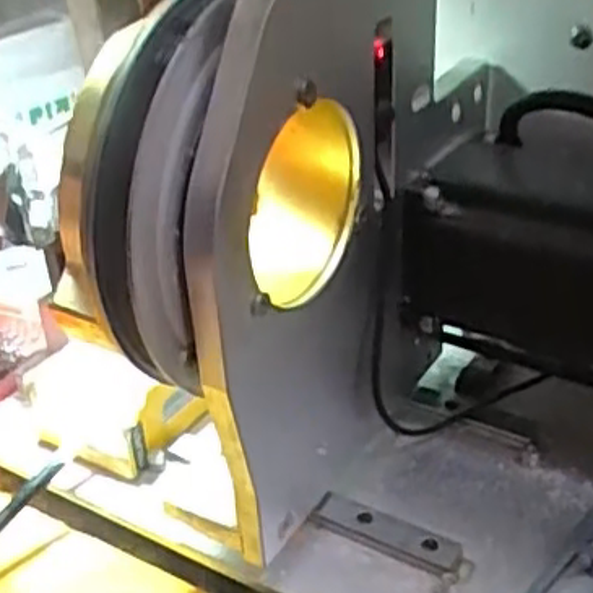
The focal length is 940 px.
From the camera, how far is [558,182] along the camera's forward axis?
0.33 meters

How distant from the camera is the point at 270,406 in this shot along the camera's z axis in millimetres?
293

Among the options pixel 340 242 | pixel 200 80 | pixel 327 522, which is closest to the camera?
pixel 200 80

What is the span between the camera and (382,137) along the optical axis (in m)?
0.30

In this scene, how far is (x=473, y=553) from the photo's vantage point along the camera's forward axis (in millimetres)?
321

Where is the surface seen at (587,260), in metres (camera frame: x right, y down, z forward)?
(0.099, -0.012, 0.326)

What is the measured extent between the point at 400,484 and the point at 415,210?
105 millimetres

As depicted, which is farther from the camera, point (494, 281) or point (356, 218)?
point (494, 281)

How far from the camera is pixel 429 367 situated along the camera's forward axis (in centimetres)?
40.0

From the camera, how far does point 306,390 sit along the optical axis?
0.997 feet

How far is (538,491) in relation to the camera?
34.6 centimetres

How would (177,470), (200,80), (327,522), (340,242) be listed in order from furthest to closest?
(177,470)
(327,522)
(340,242)
(200,80)

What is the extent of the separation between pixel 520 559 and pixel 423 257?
0.11 m

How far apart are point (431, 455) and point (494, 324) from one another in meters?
0.06

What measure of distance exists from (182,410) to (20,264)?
9.13 inches

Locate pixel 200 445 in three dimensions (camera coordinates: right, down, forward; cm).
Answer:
(-3.8, 6.0, 37.4)

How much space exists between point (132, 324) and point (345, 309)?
0.08 meters

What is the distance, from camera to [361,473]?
1.147 ft

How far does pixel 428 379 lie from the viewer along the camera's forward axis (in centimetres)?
39.7

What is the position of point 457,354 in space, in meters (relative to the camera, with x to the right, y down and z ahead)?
(0.069, 0.025, 0.407)

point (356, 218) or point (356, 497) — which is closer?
point (356, 218)

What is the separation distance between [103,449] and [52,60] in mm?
289

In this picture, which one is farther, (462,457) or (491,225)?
(462,457)
